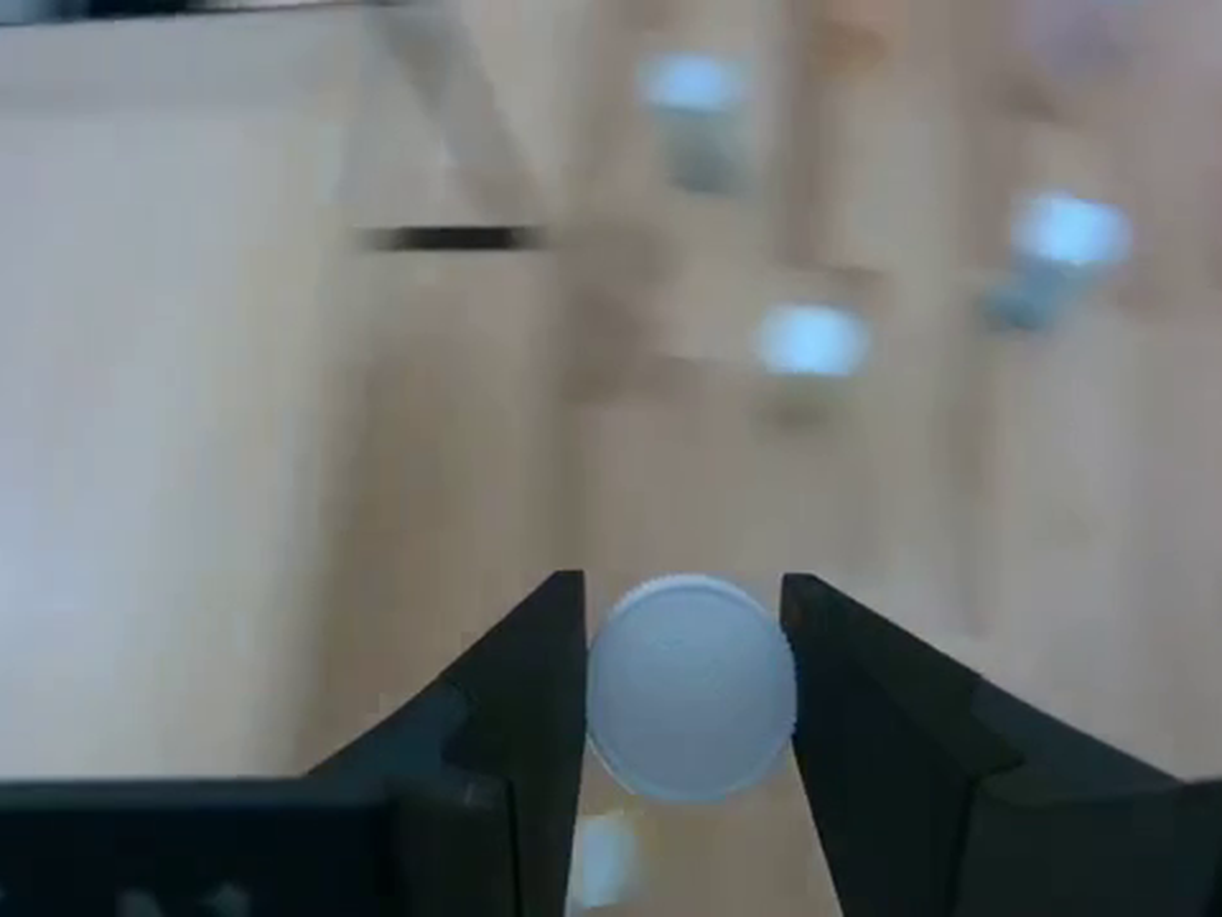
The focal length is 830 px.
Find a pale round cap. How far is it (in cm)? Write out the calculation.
Pixel: (686, 689)
Edges: (691, 576), (691, 803)
Size in pixels = 803 - 576 = 227 px
Actual size ≈ 2.7 cm
Depth = focal length × actual size / size in pixels = 830 × 2.7 / 227 = 9.9 cm
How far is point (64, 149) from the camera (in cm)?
26.0
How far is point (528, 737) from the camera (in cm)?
7.0
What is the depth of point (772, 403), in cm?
35.1
